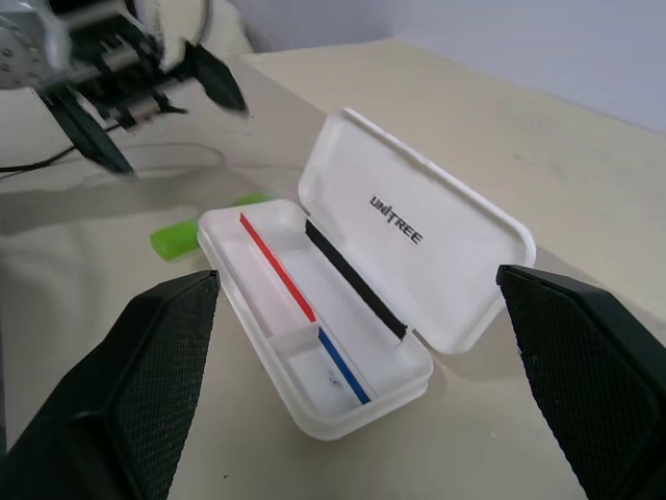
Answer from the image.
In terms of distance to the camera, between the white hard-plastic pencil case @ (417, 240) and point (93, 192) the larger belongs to point (93, 192).
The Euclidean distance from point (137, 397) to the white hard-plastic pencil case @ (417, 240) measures 20.1 centimeters.
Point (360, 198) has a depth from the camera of 27.2 centimeters.
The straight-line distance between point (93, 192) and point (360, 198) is 25.1 centimeters.
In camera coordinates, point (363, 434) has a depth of 21.4 centimeters.
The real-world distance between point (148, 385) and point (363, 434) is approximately 17.5 centimeters.
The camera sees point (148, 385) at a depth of 6.4 centimeters.
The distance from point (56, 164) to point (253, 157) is 19.1 centimeters.
